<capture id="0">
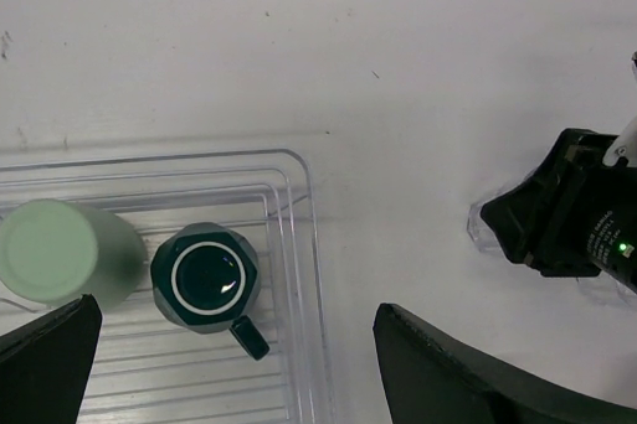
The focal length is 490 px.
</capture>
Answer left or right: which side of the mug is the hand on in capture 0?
Right
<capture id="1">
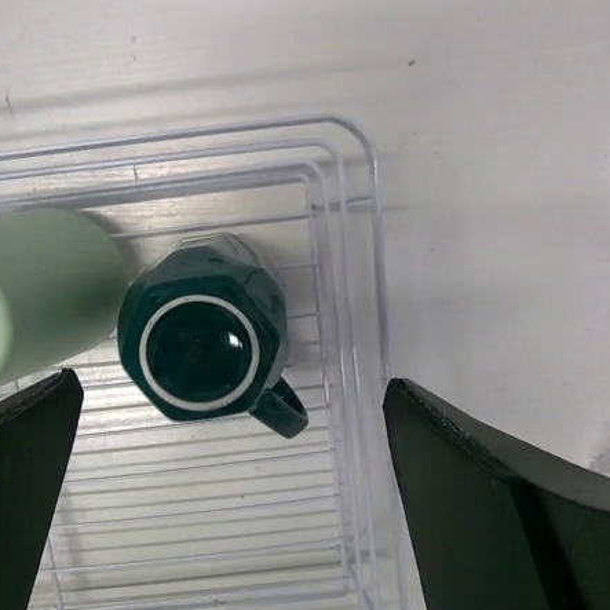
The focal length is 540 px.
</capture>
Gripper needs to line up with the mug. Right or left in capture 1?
Left
